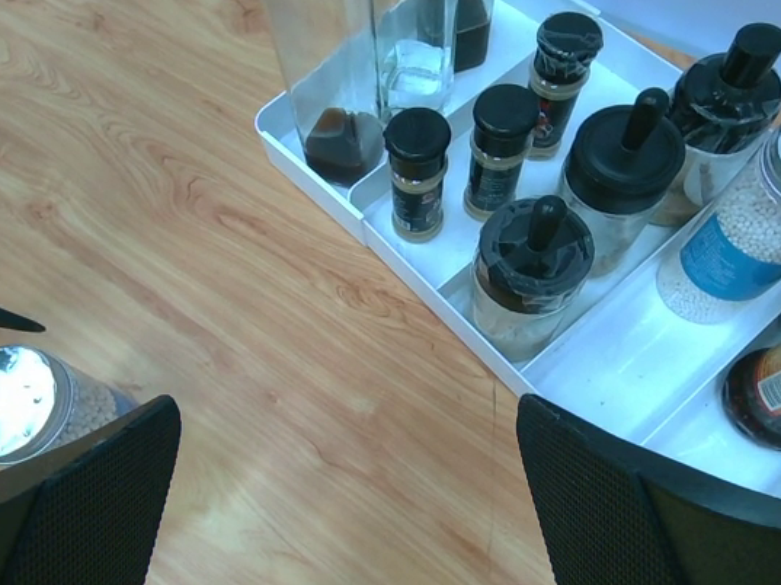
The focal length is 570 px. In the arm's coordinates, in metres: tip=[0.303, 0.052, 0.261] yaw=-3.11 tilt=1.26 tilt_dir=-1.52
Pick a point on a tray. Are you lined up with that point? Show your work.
Tray: pixel (639, 370)
Spot straight below the gripper: (383, 509)
Gap right in the picture ~ 0.179 m
Gap up in the picture ~ 0.087 m
Picture right, in the arm's axes = (cos(yaw), sin(yaw)) = (cos(-3.11), sin(-3.11)) = (-1.000, -0.032)
Picture up, in the arm's axes = (-sin(yaw), cos(yaw)) = (0.032, -1.000)
Move = gap right * picture right + gap up * picture up = 0.179 * (-1.000, -0.032) + 0.087 * (0.032, -1.000) = (-0.176, -0.093) m
Target = tip + move = (0.303, 0.052) + (-0.176, -0.093) = (0.127, -0.041) m
Distance to move = sqrt((-0.176)**2 + (-0.093)**2) = 0.199 m
Lined up (within 0.02 m)? 0.199 >= 0.02, so no
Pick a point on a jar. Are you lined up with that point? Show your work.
Jar: pixel (761, 230)
Spot straight below the gripper: (383, 509)
Gap right in the picture ~ 0.208 m
Gap up in the picture ~ 0.125 m
Picture right, in the arm's axes = (cos(yaw), sin(yaw)) = (cos(-3.11), sin(-3.11)) = (-1.000, -0.032)
Picture up, in the arm's axes = (-sin(yaw), cos(yaw)) = (0.032, -1.000)
Move = gap right * picture right + gap up * picture up = 0.208 * (-1.000, -0.032) + 0.125 * (0.032, -1.000) = (-0.204, -0.132) m
Target = tip + move = (0.303, 0.052) + (-0.204, -0.132) = (0.099, -0.080) m
Distance to move = sqrt((-0.204)**2 + (-0.132)**2) = 0.243 m
Lined up (within 0.02 m)? 0.243 >= 0.02, so no
